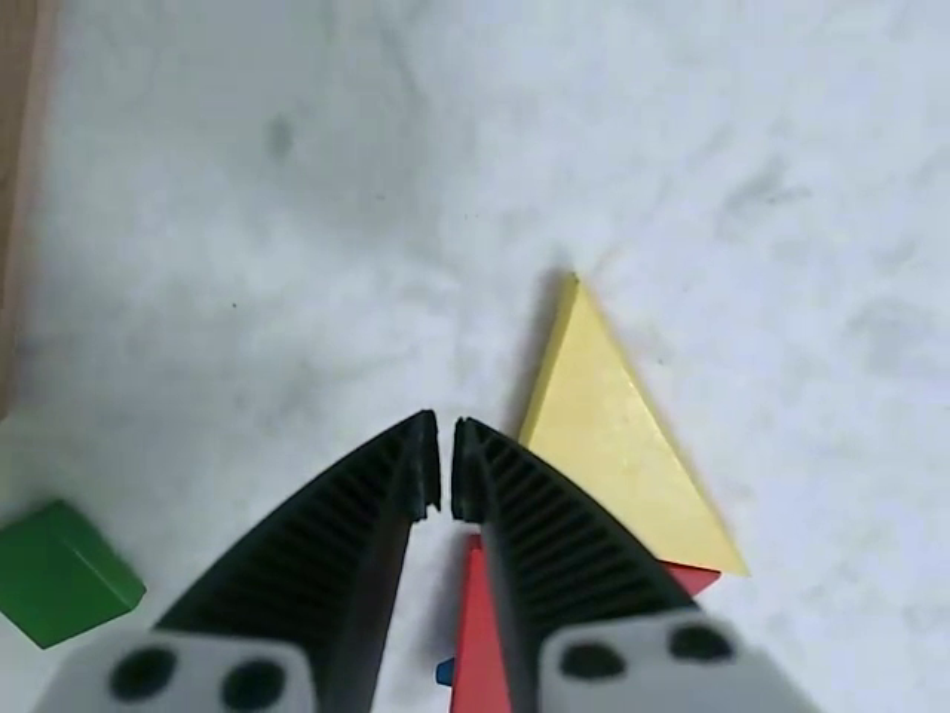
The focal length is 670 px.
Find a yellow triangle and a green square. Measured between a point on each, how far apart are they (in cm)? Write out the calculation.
Yellow triangle: at (618, 437), depth ≈ 15.5 cm
Green square: at (58, 571), depth ≈ 17.5 cm
Difference in the image plane ≈ 14.7 cm
Depth difference = 17.5 - 15.5 = 2.0 cm
Distance = √(difference in the image plane² + depth difference²) = √(14.7² + 2.0²) = 14.8 cm
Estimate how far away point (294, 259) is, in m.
0.147
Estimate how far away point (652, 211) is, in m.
0.142
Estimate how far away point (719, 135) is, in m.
0.136
